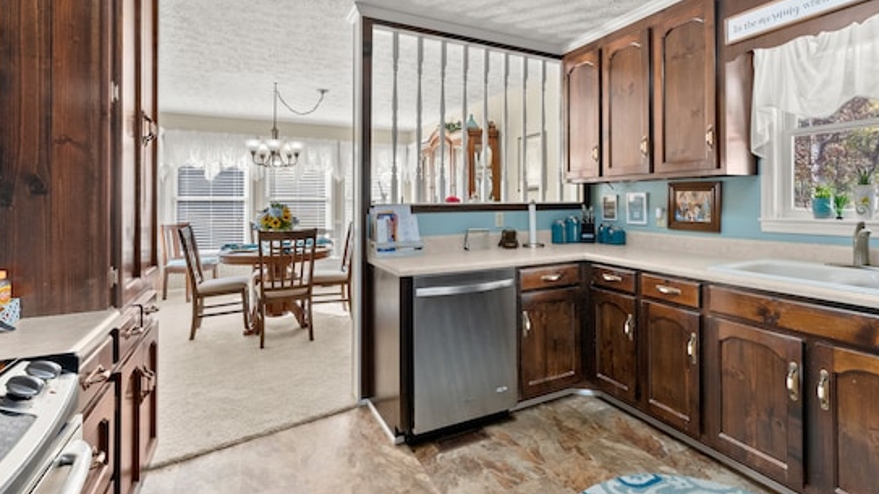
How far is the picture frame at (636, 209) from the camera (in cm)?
324.4
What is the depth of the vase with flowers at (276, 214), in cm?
450.4
